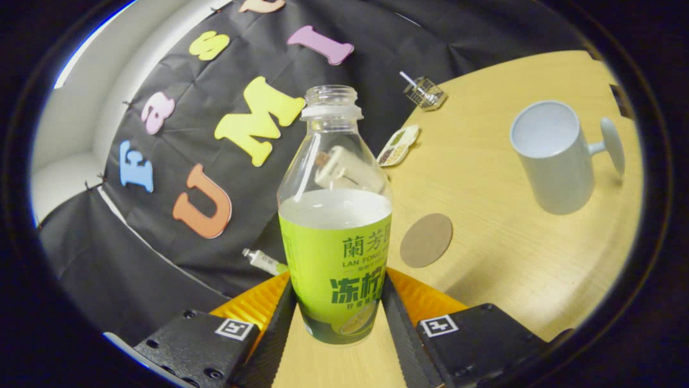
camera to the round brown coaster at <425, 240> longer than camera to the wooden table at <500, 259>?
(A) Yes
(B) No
(A) Yes
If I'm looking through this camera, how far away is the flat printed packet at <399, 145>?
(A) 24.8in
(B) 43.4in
(A) 24.8in
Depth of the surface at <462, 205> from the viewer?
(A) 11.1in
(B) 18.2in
(A) 11.1in
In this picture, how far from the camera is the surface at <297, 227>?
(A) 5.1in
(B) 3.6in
(B) 3.6in
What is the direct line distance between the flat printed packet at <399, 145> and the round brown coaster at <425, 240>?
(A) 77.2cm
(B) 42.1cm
(B) 42.1cm
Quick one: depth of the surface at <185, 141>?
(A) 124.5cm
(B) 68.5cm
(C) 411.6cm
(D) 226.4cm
(B) 68.5cm
